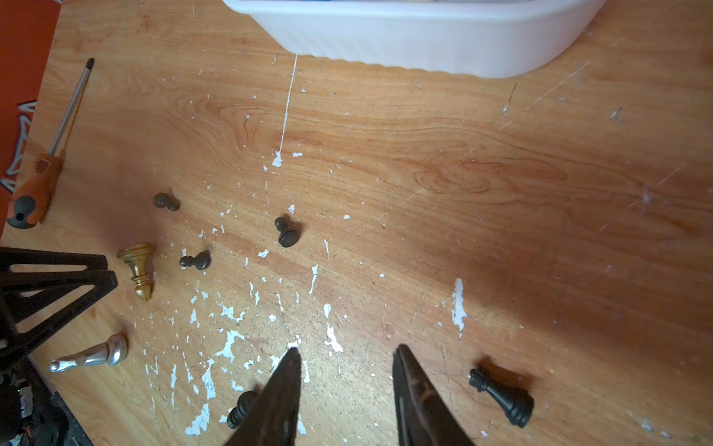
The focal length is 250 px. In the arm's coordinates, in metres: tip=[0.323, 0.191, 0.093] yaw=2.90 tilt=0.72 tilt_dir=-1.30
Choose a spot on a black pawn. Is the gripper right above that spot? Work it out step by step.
Black pawn: pixel (288, 239)
Going straight down, the gripper lands at: (396, 316)
Offset right in the picture ≈ -0.082 m
Offset up in the picture ≈ 0.050 m
Picture right, in the arm's axes = (cos(yaw), sin(yaw)) = (cos(2.90), sin(2.90)) = (-0.971, 0.239)
Picture up, in the arm's axes = (-sin(yaw), cos(yaw)) = (-0.239, -0.971)
Move = offset right · picture right + offset up · picture up = -0.082 · (-0.971, 0.239) + 0.050 · (-0.239, -0.971) = (0.068, -0.068) m
Goal = tip + move = (0.323, 0.191) + (0.068, -0.068) = (0.391, 0.123) m
Distance to move = √(0.068² + (-0.068)²) = 0.096 m
Lined up (within 0.02 m)? 0.096 ≥ 0.02, so no
